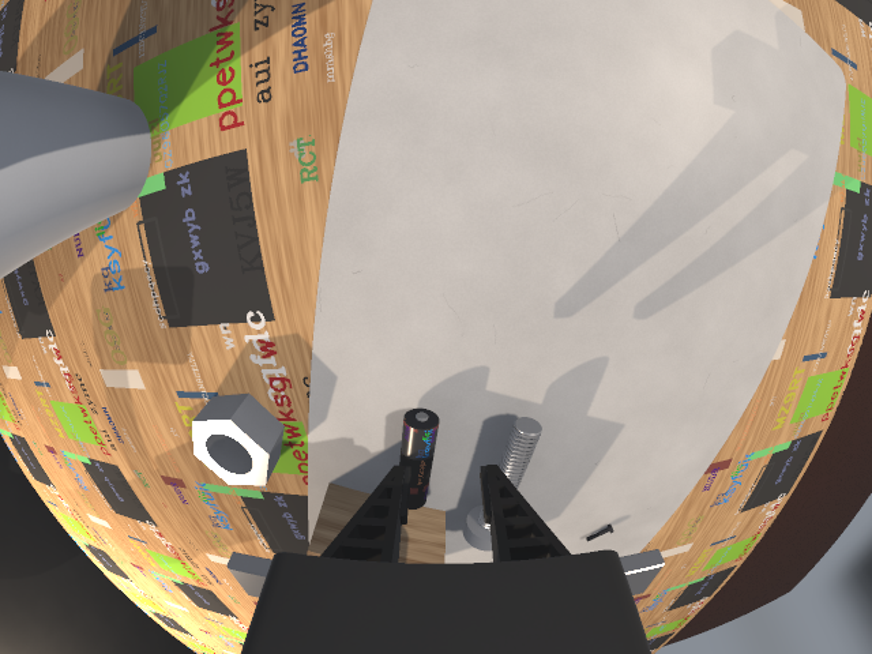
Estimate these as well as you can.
Distance from the claw tips to the battery is estimated at 0.9 inches.
The nut lies roughly 3.3 inches from the fingertips.
To point right at the cup, I need to shift 4.5 inches left and 4.5 inches up.
Seen from the camera, the bolt @ (601, 533) lies at a depth of 7.3 inches.
Lining the jaws up with the bolt @ (601, 533) requires a translation of 3.7 inches right and 3.5 inches down.
Distance from the fingertips to the bolt @ (514, 469): 1.4 inches.
